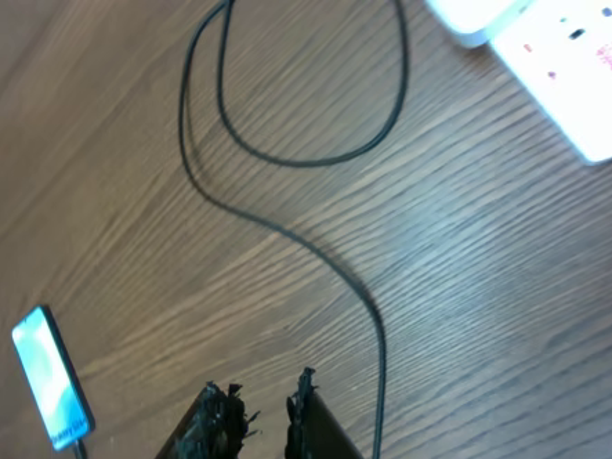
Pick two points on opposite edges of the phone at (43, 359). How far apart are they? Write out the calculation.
True size ~ 15.7 cm
Endpoints: (26, 315), (76, 440)
Size in the image = sqrt((76 - 26)**2 + (440 - 315)**2) = 135 px
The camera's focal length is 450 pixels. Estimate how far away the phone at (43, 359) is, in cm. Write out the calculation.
Distance = focal length * true size / size in the image = 450 * 15.7 / 135 = 52.3 cm
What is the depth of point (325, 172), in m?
0.363
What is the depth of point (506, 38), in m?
0.277
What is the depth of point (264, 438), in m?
0.394
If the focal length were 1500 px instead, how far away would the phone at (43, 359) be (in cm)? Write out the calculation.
Distance = focal length * true size / size in the image = 1500 * 15.7 / 135 = 174.4 cm
